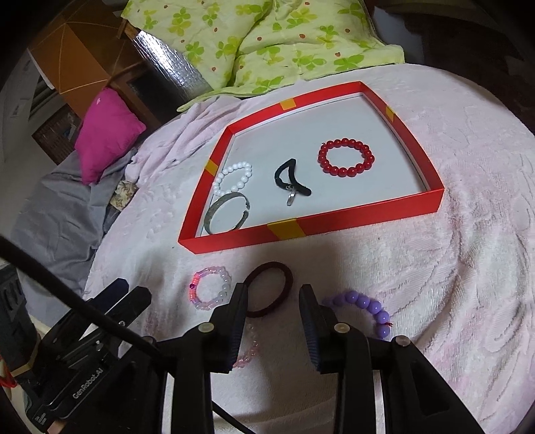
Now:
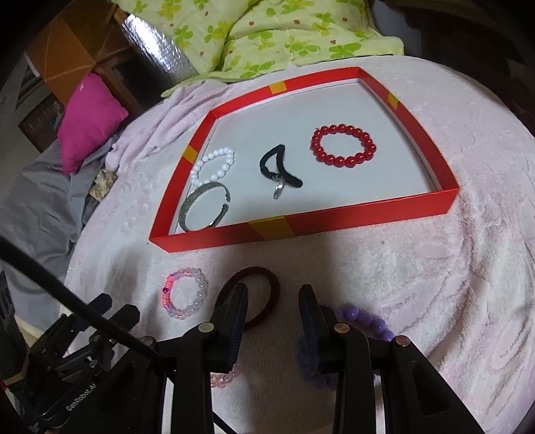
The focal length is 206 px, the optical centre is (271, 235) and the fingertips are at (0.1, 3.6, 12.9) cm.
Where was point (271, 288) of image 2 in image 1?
[286, 278]
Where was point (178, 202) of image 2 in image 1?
[202, 210]
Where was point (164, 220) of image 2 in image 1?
[190, 225]
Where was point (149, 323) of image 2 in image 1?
[176, 316]
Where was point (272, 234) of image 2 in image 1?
[287, 235]
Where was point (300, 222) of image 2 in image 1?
[310, 223]
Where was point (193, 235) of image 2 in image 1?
[217, 237]
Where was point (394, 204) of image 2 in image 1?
[389, 205]
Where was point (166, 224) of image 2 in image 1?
[193, 229]
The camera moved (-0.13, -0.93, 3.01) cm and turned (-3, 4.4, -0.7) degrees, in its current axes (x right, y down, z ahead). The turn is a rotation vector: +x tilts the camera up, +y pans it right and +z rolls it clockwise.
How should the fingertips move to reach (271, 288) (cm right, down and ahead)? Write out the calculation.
Same point in image 1: (286, 278)
Lens distortion: small
With the camera's turn undone = (286, 278) rotated by (3, -4.4, 0.7) degrees = (270, 267)
Parallax in y = 267 - 288 = -21 px
Pixels from centre = 267 - 235 = 32 px
Depth = (focal length * move down - pixels from centre * move ahead) / parallax = (206 * (-0.93) - 32 * 3.01) / (-21) = (-191.58 - 96.32) / (-21) = -287.9 / (-21) = 13.7 cm
Right of the camera = (x - centre x) * depth / focal length = (271 - 271) * 13.7 / 206 = 0.0 cm
Down from the camera = (y - centre y) * depth / focal length = (288 - 235) * 13.7 / 206 = 3.5 cm
Offset = (right, down, depth) - fingertips = (0.0, 3.5, 13.7) - (0.1, 3.6, 12.9) = (-0.1, -0.1, 0.8) cm
Between the fingers? maybe
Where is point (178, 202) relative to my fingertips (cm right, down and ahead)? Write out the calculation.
Same point in image 1: (202, 210)
Lens distortion: small
With the camera's turn undone = (202, 210) rotated by (3, -4.4, 0.7) degrees = (184, 197)
Parallax in x = 184 - 178 = 6 px, too small to triangulate
Depth ~ 22.3 cm
Right of the camera ~ -10.9 cm
Down from the camera ~ -3.8 cm
Offset = (right, down, depth) - fingertips = (-10.9, -3.8, 22.3) - (0.1, 3.6, 12.9) = (-11.0, -7.4, 9.4) cm
Between the fingers? no
